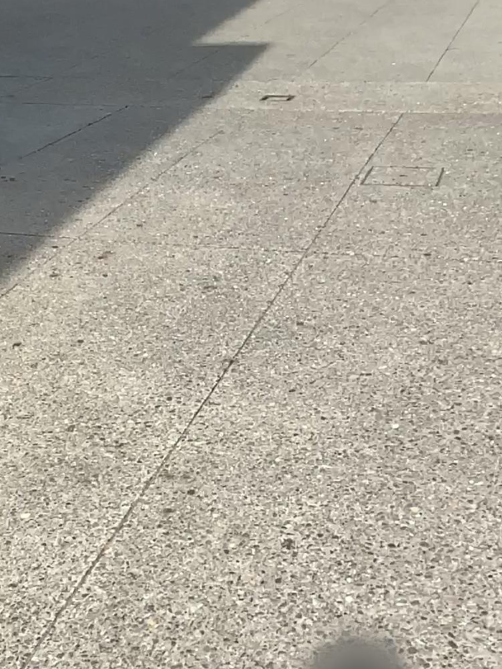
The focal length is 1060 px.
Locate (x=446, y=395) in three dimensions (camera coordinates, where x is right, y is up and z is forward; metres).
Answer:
(0.62, -0.20, 3.39)

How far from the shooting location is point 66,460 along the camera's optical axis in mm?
3084

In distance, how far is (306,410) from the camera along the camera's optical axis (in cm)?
333

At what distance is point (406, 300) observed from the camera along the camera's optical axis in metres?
4.15

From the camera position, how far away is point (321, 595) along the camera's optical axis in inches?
96.7

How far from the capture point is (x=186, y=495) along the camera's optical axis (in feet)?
9.46

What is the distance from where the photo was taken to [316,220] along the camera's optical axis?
5027 millimetres

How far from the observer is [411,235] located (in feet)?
15.8

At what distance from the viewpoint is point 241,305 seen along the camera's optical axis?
416 cm

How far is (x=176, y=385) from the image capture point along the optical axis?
139 inches

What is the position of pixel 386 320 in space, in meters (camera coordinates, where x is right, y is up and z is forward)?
(0.50, 0.05, 3.98)
